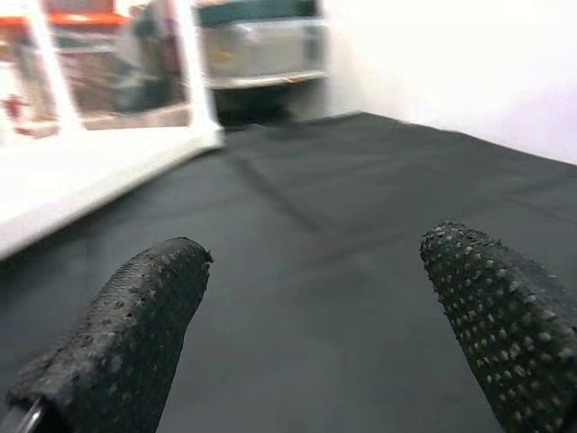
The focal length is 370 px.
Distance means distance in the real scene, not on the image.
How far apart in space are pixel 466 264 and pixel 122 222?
19.00 inches

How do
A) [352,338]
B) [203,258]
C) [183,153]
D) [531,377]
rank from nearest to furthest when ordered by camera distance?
1. [531,377]
2. [203,258]
3. [352,338]
4. [183,153]

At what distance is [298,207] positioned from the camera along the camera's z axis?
496mm

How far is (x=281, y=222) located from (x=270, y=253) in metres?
0.072

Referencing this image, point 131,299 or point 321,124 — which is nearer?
point 131,299

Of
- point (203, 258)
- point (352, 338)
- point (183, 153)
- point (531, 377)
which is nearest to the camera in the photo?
point (531, 377)

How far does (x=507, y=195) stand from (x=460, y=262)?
19.15 inches

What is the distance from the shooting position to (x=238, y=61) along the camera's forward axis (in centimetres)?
97.0

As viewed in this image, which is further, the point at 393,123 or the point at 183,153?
the point at 393,123

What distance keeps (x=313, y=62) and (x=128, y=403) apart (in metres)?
1.094

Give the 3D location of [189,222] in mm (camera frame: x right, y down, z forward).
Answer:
(-133, 10, 476)

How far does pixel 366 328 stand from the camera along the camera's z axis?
11.53 inches

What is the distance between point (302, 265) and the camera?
1.234ft

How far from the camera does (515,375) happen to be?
0.066 metres

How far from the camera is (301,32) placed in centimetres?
99.1

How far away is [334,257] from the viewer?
0.387m

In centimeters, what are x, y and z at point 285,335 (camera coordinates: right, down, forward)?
(-0.6, 9.5, 29.2)

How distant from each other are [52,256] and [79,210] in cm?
6.0

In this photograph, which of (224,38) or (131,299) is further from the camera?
(224,38)

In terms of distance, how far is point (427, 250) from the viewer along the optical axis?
0.328 ft

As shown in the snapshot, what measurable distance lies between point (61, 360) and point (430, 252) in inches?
3.30

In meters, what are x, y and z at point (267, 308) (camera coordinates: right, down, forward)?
(-0.022, 0.082, 0.320)

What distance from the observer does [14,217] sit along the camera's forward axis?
0.377 meters
